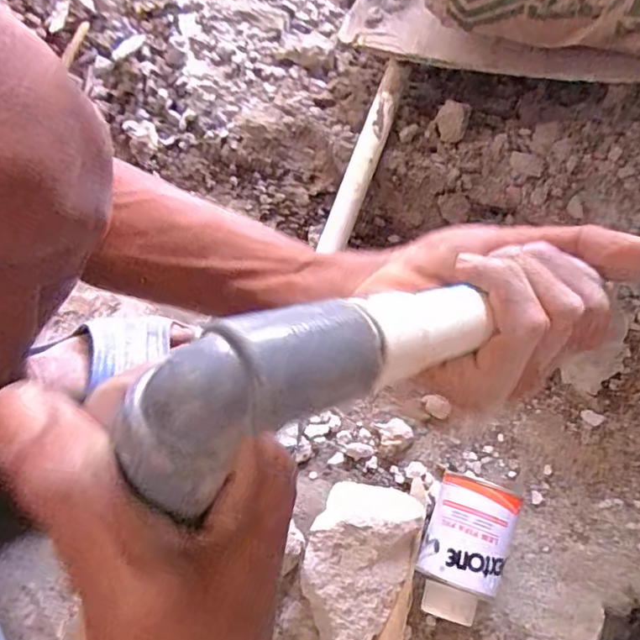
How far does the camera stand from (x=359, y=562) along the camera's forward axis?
0.423m

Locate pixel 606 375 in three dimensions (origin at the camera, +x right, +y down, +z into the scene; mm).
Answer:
(260, 50, 479)

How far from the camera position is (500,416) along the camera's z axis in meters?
0.496

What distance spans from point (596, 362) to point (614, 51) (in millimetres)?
273

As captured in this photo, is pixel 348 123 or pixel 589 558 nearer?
pixel 589 558

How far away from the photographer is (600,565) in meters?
0.424

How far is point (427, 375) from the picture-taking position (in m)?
0.221

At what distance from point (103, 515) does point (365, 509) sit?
32.9 centimetres

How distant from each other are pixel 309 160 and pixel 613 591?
0.499 metres

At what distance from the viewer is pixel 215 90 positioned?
65.1 centimetres

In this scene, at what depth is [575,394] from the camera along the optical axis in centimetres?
48.4

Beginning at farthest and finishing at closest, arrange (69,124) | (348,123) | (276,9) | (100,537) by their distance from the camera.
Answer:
(276,9) → (348,123) → (69,124) → (100,537)

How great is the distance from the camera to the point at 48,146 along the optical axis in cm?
18.5

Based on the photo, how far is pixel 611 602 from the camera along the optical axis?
0.414 meters

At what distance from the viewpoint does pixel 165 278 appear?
0.319 meters

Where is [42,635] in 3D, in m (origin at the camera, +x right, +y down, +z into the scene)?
(-0.232, 0.266, 0.470)

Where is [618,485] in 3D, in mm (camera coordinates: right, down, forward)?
(253, 140, 443)

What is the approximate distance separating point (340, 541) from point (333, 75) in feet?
1.675

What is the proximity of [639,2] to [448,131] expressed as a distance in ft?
0.685

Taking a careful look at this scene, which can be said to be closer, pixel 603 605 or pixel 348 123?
pixel 603 605

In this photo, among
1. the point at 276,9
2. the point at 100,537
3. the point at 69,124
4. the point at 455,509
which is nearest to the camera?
the point at 100,537

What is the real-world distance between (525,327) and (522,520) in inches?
12.79

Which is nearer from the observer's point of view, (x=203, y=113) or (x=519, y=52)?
(x=519, y=52)
